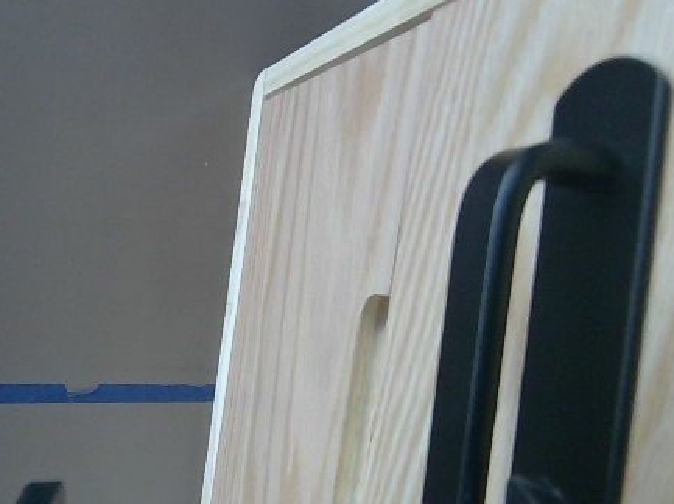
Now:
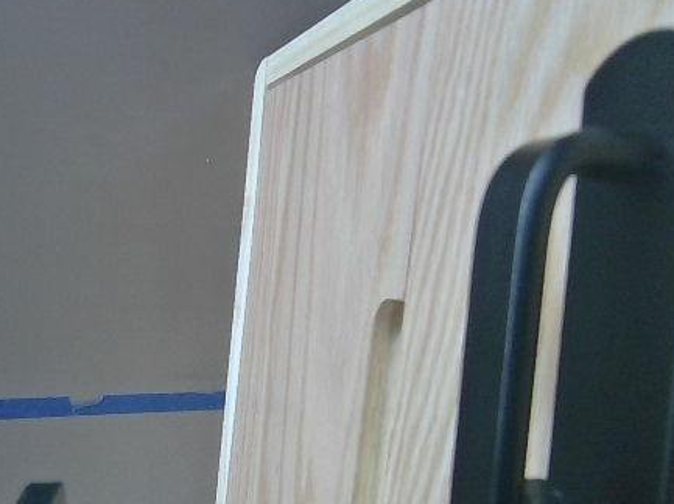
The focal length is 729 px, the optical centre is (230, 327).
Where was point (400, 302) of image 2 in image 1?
[386, 297]
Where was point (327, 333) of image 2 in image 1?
[316, 327]
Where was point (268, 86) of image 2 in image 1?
[266, 96]
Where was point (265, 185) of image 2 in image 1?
[260, 189]
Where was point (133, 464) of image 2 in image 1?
[124, 451]
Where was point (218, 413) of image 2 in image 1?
[208, 405]
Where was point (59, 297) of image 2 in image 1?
[60, 289]
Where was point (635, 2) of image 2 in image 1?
[601, 32]
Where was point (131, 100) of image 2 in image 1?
[135, 104]
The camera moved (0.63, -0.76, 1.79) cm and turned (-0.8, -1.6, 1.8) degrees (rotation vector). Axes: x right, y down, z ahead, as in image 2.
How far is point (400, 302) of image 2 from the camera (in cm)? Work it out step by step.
Same point in image 1: (386, 297)
Lens distortion: small
With the camera's turn undone = (386, 297) rotated by (0.8, 1.6, -1.8) degrees = (406, 281)
Disparity in y = 281 - 302 = -21 px
Pixels from centre = 281 - 327 = -46 px
Depth = (focal length × move down - pixels from centre × move ahead) / disparity = (729 × (-0.76) - (-46) × 1.79) / (-21) = (-554.04 - (-82.34)) / (-21) = -471.7 / (-21) = 22.5 cm
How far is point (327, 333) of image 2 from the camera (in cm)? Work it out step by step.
Same point in image 1: (316, 327)
Lens distortion: small
With the camera's turn undone = (316, 327) rotated by (0.8, 1.6, -1.8) degrees = (337, 314)
Disparity in y = 314 - 333 = -19 px
Pixels from centre = 314 - 327 = -13 px
Depth = (focal length × move down - pixels from centre × move ahead) / disparity = (729 × (-0.76) - (-13) × 1.79) / (-19) = (-554.04 - (-23.27)) / (-19) = -530.77 / (-19) = 27.9 cm
